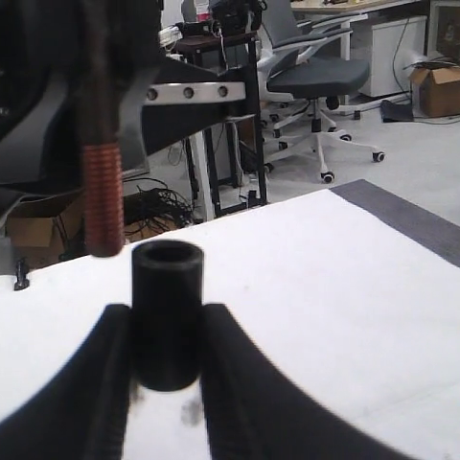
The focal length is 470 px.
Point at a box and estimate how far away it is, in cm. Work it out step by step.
Location: (444, 86)
Edge pixels: (441, 69), (441, 116)
Apparent span = 116 - 69 = 47 px
Physical span ~ 29.4 cm
Distance from the camera = focal length * physical span / apparent span = 470 * 29.4 / 47 = 294.0 cm
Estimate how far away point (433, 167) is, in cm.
248.6
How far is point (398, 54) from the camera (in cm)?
333.3
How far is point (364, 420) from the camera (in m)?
0.41
